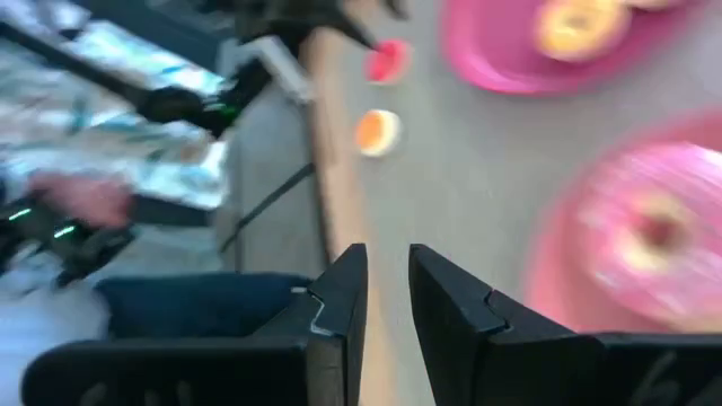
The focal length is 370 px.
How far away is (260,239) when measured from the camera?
2199 mm

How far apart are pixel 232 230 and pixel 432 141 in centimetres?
234.7

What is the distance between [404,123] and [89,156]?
255.1 cm

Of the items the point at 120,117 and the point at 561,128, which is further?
the point at 120,117

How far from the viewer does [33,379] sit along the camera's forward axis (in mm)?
33

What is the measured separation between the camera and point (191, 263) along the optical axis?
235.2cm

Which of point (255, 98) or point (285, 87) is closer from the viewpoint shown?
point (285, 87)

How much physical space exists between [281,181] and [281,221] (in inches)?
10.20

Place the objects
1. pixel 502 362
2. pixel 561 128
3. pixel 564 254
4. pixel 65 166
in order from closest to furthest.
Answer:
pixel 502 362, pixel 564 254, pixel 561 128, pixel 65 166

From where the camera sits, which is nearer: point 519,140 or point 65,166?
point 519,140

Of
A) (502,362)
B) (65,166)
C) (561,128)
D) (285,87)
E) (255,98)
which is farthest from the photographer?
(65,166)

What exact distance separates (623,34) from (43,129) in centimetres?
274.9

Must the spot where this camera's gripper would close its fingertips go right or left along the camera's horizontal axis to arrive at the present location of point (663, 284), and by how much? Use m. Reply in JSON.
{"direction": "right", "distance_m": 0.134}

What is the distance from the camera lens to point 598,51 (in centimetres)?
24.2

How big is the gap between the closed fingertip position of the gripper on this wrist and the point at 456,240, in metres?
0.20

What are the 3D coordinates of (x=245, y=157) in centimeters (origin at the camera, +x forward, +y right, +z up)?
(262.1, -81.0, 32.4)

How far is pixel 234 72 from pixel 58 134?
213.7 cm

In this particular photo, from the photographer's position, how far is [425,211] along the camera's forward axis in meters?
0.33

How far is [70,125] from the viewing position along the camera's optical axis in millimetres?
2189

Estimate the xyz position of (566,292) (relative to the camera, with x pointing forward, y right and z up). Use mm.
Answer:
(215, 123, -53)

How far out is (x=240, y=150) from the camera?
106.84 inches

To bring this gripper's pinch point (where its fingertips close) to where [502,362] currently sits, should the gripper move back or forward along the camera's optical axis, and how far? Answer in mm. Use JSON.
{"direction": "back", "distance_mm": 55}

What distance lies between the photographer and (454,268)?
8.7 cm

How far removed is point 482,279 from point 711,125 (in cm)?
16.0

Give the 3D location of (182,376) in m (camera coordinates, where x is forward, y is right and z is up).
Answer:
(0.033, -0.016, -0.016)

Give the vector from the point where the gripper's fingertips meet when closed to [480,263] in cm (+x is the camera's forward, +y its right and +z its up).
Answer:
(17.2, 8.3, -2.8)

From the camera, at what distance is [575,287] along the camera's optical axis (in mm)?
214
